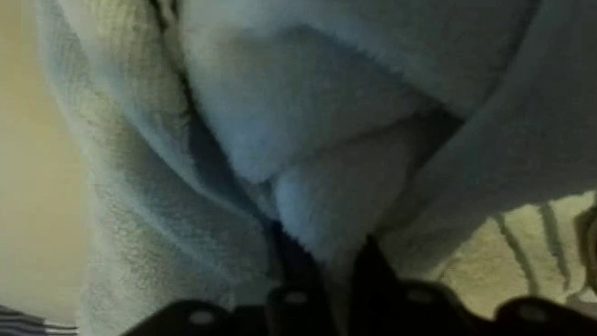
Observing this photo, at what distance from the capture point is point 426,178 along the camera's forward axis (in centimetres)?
15.3

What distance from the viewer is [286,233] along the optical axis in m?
0.155

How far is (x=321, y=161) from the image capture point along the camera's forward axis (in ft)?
0.484

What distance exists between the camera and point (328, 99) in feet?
0.479

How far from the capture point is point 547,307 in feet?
0.419

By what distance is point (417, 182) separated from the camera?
0.154 metres

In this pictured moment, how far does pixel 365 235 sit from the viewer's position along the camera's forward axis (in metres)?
0.148
